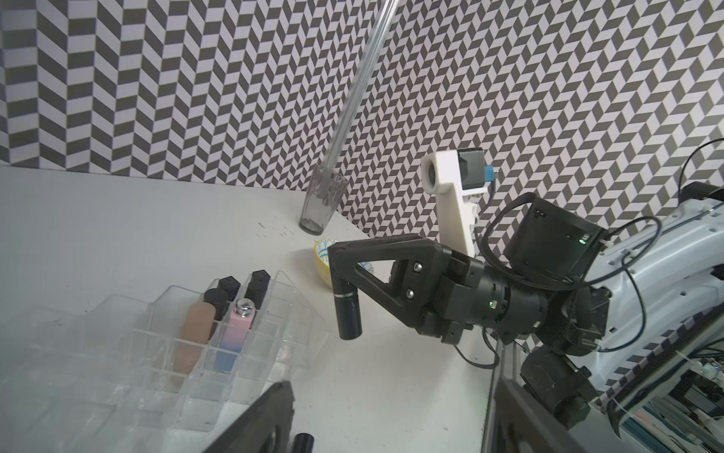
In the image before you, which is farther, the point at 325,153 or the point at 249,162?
the point at 325,153

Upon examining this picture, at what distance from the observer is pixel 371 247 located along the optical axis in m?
0.20

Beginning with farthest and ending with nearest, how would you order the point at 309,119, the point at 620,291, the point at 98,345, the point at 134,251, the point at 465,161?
the point at 309,119, the point at 134,251, the point at 620,291, the point at 98,345, the point at 465,161

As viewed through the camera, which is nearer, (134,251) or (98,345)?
(98,345)

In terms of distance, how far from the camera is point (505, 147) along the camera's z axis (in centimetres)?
64.5

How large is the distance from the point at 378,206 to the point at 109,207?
0.60 m

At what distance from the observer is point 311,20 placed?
23.23 inches

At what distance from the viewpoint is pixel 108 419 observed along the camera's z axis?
8.01 inches

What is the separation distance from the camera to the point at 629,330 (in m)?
0.33

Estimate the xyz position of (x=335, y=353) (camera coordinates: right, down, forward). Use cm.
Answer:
(-7.0, 14.9, 36.8)

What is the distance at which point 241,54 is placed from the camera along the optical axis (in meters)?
0.52

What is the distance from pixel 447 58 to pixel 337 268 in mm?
700

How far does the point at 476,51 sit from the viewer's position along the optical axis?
0.64m

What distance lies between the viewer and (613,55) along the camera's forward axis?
0.53m

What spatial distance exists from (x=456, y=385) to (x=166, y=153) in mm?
689

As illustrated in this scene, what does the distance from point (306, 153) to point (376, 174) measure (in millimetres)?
226

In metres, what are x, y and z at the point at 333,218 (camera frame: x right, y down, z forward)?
(-0.153, -0.072, 0.774)

